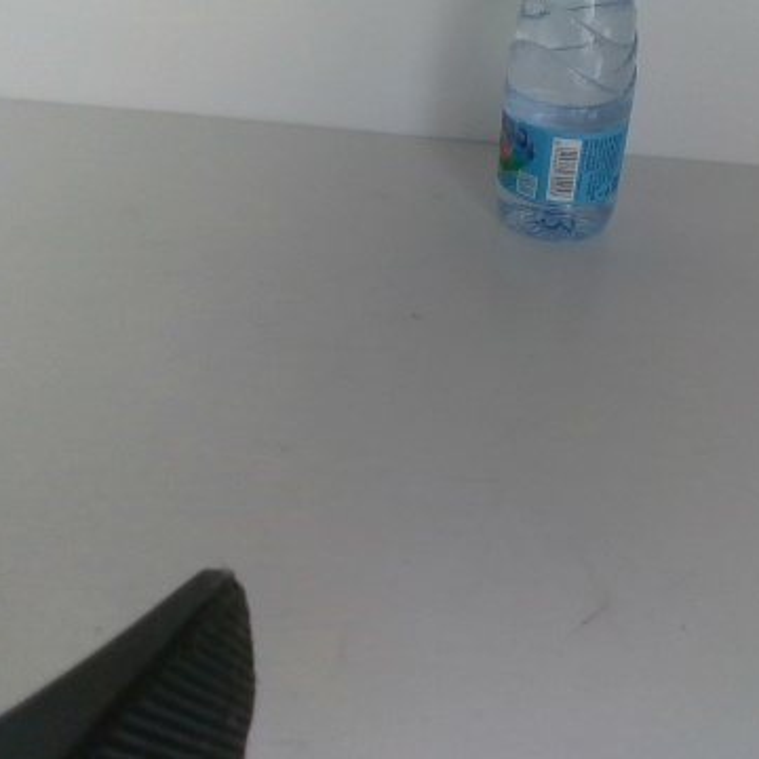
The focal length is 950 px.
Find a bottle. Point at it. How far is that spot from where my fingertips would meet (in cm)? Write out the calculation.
Where the fingertips would meet: pixel (534, 632), depth ≈ 11.9 cm
Bottle: pixel (574, 49), depth ≈ 46.5 cm
Forward = object depth − fingertip depth = 46.5 − 11.9 = 34.6 cm
Right of the fingertips ≈ 3.8 cm
Down from the fingertips ≈ -19.1 cm
Straight-line distance = √(forward² + right² + down²) = √(34.6² + 3.8² + (-19.1)²) = 39.7 cm
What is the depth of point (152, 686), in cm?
8.6
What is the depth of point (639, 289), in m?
0.495
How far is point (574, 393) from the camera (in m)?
0.415
